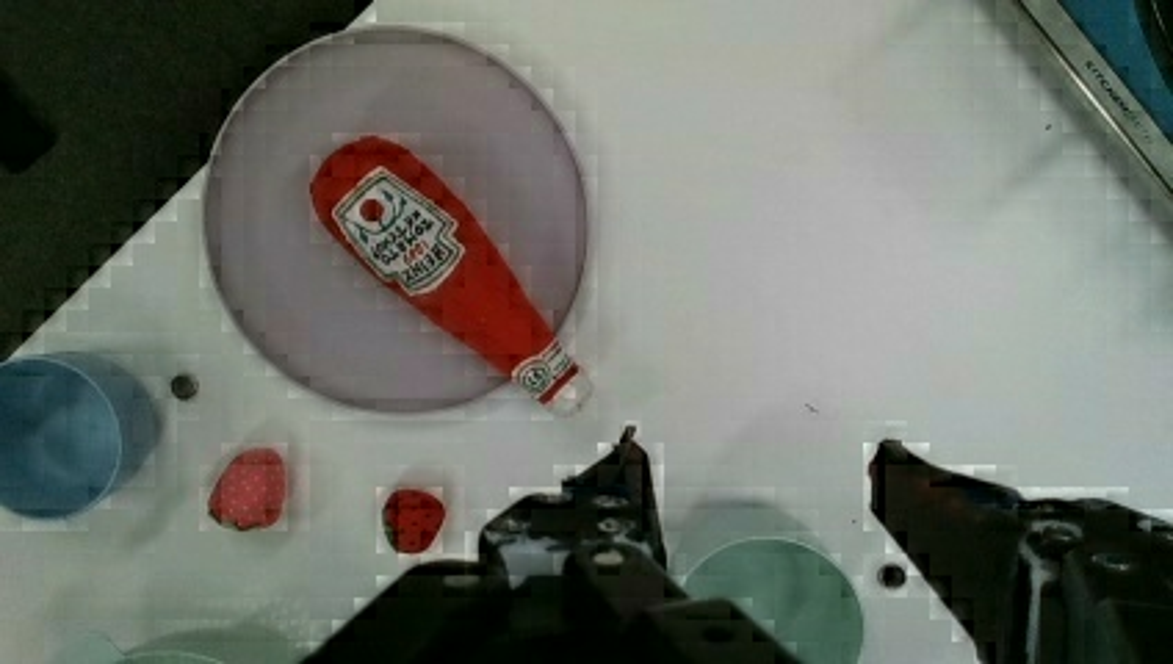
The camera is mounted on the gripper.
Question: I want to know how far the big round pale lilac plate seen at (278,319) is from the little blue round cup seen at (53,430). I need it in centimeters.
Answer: 15 cm.

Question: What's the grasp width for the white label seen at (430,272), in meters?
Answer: 0.07 m.

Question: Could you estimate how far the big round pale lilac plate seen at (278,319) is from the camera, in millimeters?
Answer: 549 mm.

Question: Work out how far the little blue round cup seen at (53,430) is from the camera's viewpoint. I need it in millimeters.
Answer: 538 mm.

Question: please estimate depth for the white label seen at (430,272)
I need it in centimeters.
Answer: 51 cm.

